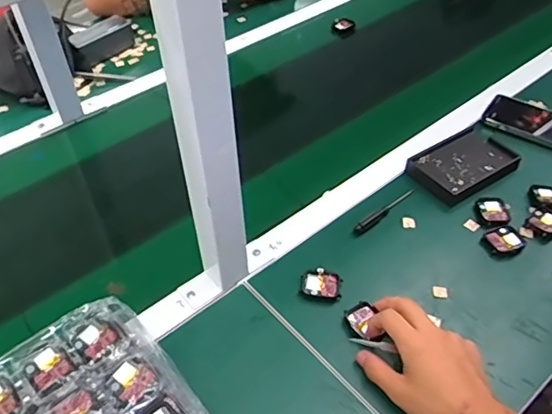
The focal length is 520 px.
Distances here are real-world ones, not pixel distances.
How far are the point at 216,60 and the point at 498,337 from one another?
424mm

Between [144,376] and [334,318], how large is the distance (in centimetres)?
22.8

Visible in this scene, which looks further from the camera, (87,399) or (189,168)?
(189,168)

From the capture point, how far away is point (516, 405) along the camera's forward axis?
52.1 cm

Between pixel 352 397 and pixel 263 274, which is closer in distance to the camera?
pixel 352 397

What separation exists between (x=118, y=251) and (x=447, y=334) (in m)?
0.755

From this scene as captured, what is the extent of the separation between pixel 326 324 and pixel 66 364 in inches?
10.84

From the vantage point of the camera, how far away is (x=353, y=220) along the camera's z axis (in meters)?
0.683

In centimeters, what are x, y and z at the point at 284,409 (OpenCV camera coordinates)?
(0.9, 20.2, 51.6)

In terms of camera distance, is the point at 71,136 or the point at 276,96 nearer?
the point at 71,136

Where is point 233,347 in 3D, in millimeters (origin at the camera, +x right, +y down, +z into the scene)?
(-46, 153, 559)

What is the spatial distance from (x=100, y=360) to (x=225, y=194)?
194mm

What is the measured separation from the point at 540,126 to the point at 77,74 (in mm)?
798

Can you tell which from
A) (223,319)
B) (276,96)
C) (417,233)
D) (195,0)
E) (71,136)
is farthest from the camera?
(276,96)

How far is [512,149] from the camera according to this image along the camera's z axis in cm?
77.9

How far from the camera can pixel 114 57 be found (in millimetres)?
1013

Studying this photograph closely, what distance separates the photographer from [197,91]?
412 mm

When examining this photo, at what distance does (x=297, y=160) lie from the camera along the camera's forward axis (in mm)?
805

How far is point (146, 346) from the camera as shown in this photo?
1.538 feet

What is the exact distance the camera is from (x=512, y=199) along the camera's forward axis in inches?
27.99

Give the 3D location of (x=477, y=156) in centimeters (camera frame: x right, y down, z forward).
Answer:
(29.8, -7.5, 77.2)

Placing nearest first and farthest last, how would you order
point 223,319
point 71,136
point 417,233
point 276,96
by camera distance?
point 223,319, point 417,233, point 71,136, point 276,96

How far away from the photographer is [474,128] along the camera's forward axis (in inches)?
32.65
